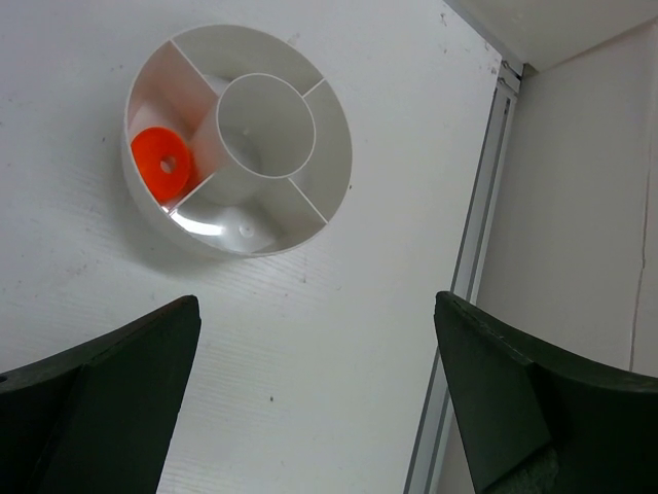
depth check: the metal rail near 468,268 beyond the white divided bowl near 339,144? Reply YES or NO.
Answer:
YES.
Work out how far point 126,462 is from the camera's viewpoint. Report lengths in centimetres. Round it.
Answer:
10 centimetres.
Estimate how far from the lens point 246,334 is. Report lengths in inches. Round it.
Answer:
13 inches.
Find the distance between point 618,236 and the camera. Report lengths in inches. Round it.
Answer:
17 inches.
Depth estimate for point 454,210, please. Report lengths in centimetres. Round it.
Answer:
48 centimetres.
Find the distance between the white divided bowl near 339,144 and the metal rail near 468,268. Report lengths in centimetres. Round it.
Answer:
28 centimetres.
